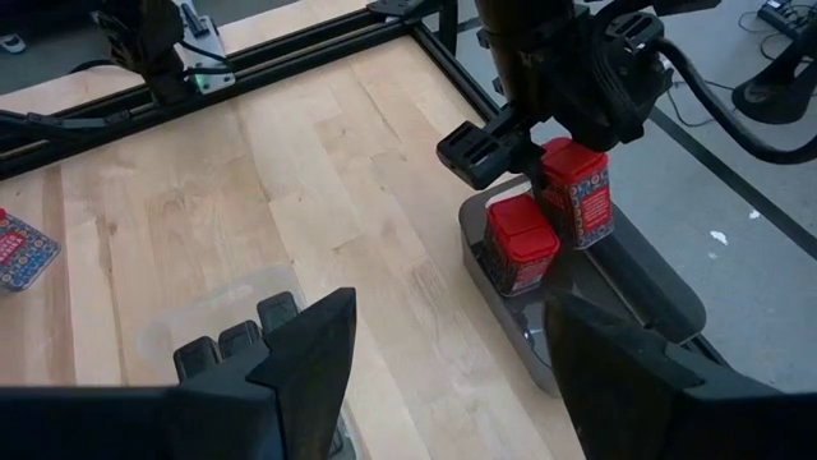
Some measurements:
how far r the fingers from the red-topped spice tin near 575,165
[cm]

25.1 cm

